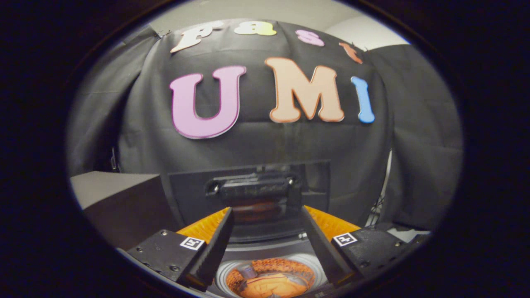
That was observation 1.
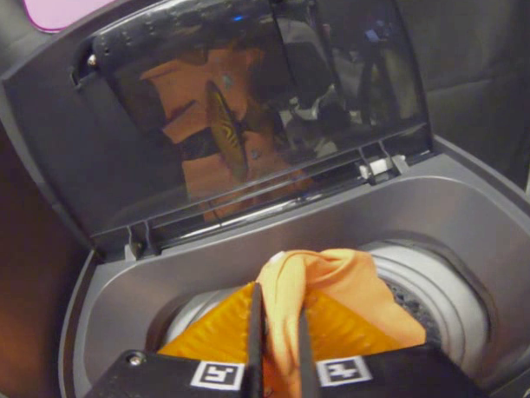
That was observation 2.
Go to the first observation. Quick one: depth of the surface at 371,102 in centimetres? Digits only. 52.8
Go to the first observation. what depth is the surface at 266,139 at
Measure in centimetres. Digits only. 46.4
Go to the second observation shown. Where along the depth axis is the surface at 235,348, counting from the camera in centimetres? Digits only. 8.7
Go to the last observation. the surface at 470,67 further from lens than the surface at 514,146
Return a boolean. False
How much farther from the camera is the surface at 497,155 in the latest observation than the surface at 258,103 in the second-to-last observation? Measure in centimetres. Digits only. 10.4
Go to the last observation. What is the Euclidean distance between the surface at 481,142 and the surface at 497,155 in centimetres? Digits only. 9.2
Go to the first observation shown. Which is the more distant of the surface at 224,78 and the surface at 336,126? surface at 336,126
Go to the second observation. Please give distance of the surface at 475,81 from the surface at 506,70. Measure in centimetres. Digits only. 12.6
